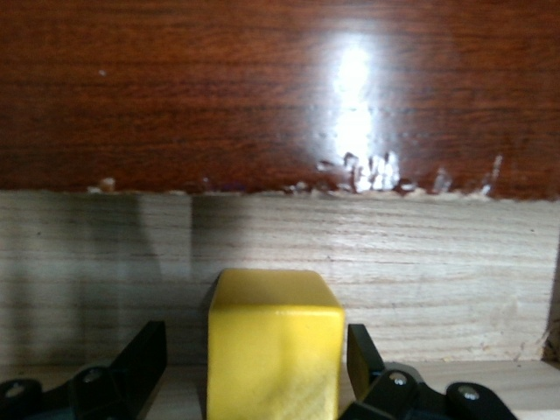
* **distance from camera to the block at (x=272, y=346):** 12.5 centimetres.
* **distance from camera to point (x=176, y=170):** 7.6 centimetres.
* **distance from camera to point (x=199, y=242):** 16.4 centimetres.
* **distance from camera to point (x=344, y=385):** 16.1 centimetres.
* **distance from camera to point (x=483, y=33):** 8.1 centimetres.
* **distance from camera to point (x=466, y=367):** 18.0 centimetres.
